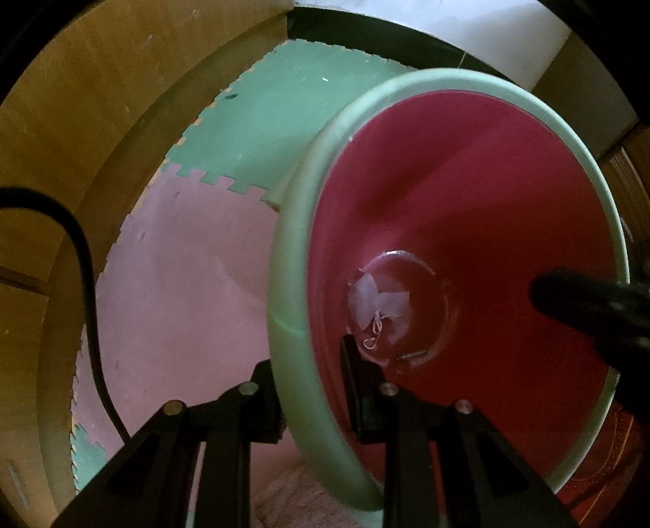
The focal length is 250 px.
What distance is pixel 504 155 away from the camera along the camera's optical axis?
138 millimetres

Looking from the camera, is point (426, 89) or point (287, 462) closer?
point (426, 89)

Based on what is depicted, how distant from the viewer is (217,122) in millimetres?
384

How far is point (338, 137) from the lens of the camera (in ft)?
0.304

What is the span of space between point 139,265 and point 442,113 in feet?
1.379

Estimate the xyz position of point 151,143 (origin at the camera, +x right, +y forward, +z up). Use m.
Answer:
(-0.274, 0.313, 0.229)

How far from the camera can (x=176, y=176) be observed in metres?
0.357

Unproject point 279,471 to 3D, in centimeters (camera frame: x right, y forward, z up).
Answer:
(-4.7, 26.6, -26.5)

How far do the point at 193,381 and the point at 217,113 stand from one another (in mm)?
478

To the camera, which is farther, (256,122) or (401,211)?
(256,122)

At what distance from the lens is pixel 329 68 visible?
16.92 inches

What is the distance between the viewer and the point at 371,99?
0.310 ft

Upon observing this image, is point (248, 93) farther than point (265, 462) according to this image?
Yes

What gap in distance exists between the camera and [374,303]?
284mm

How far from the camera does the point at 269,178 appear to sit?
355 millimetres

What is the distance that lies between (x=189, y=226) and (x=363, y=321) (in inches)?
11.06

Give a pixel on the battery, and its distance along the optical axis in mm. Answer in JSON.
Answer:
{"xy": [410, 355], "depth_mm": 275}

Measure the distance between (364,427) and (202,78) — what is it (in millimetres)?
546
